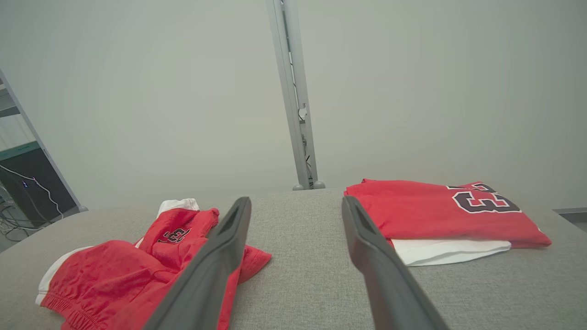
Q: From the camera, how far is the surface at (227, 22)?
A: 0.595 metres
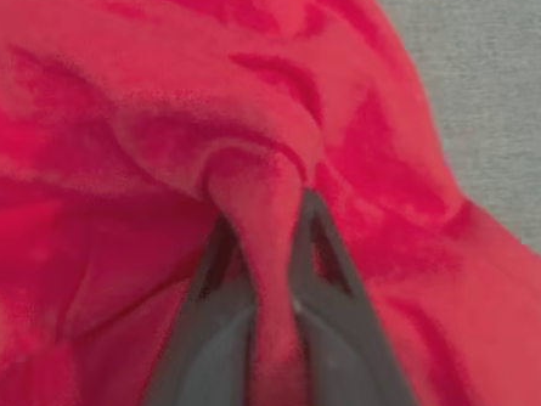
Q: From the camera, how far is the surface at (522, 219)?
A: 0.191 metres
